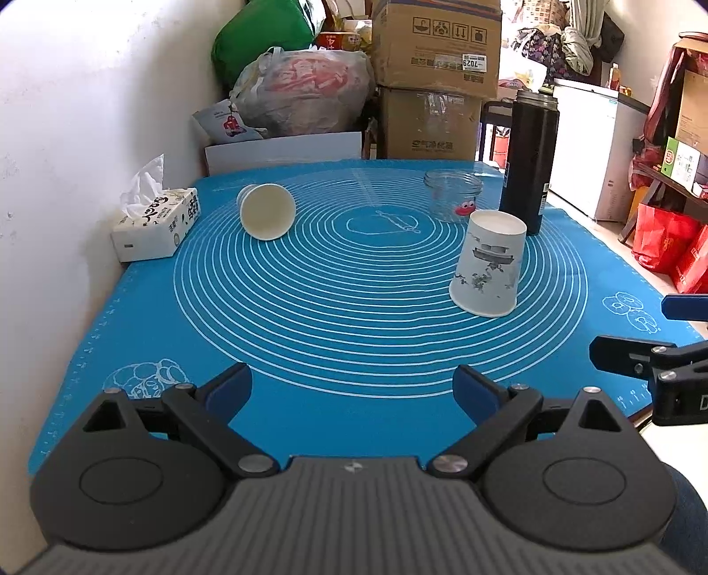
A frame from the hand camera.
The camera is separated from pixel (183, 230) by 0.40 metres.
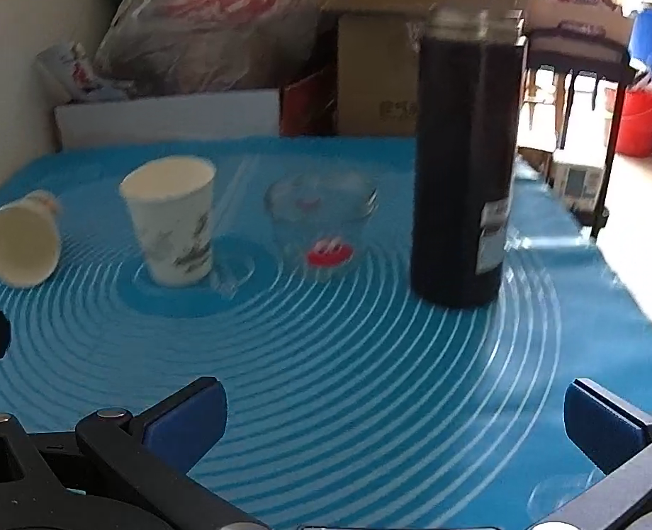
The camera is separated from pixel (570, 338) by 0.31 metres.
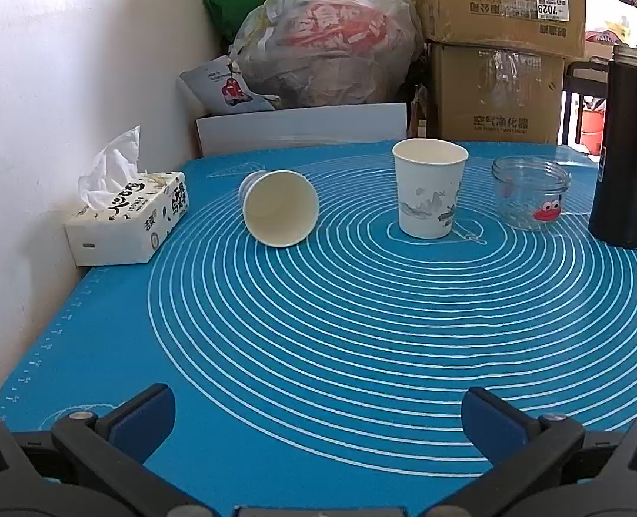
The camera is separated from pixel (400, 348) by 0.27 metres.
